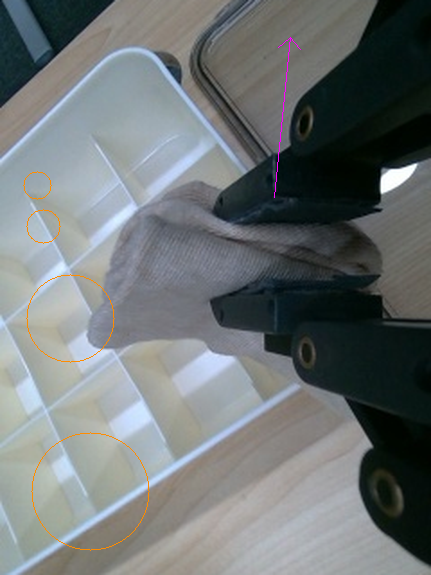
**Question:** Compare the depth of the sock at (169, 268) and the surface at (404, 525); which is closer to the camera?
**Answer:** surface at (404, 525)

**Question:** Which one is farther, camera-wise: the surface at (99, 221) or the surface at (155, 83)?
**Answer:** surface at (99, 221)

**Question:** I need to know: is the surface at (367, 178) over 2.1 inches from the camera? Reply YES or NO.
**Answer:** YES.

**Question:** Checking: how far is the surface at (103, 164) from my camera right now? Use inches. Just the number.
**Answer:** 10.6

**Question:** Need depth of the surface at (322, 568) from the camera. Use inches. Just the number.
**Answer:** 8.5

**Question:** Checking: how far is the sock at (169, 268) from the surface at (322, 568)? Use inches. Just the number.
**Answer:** 8.6

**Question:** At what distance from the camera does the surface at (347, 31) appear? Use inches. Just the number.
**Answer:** 9.9

